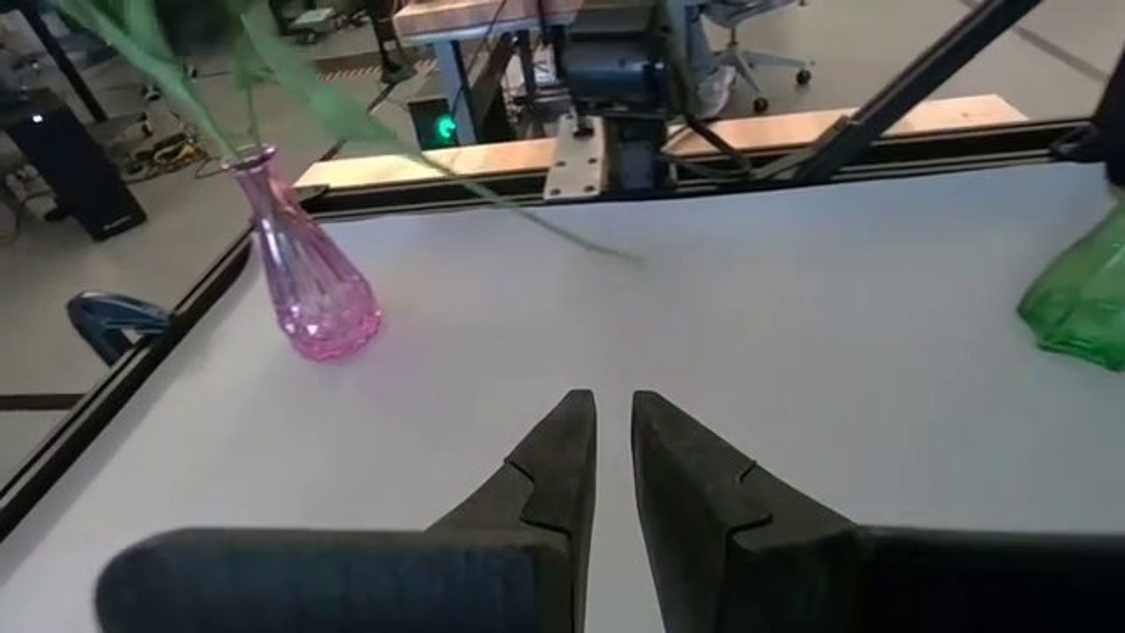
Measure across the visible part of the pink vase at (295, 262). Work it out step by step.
Real size ≈ 14.3 cm
Edges: (229, 163), (354, 350)
Apparent size = √((354 - 229)² + (350 - 163)²) = 225 px
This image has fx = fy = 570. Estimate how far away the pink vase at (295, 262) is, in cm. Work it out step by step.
Distance = focal length · real size / apparent size = 570 · 14.3 / 225 = 36.2 cm
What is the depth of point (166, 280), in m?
2.361
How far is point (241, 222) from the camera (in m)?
2.656
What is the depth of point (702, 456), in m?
0.076
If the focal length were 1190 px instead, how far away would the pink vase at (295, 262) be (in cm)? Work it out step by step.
Distance = focal length · real size / apparent size = 1190 · 14.3 / 225 = 75.6 cm
